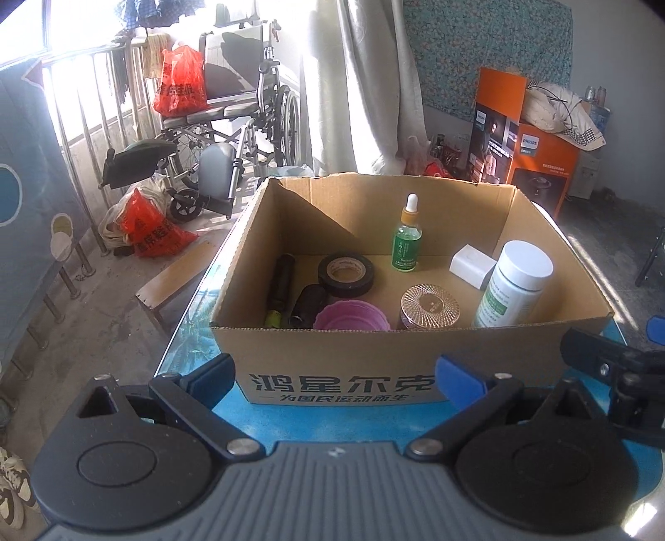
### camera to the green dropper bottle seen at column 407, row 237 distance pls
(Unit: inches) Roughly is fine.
14 inches

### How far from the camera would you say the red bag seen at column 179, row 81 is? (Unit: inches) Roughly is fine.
39 inches

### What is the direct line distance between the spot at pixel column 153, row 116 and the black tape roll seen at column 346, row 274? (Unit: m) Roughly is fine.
1.94 metres

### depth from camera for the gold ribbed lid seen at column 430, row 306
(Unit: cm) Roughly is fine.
29 centimetres

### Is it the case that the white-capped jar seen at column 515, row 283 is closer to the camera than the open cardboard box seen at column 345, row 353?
no

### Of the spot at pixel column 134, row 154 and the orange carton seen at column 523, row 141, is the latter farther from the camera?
yes

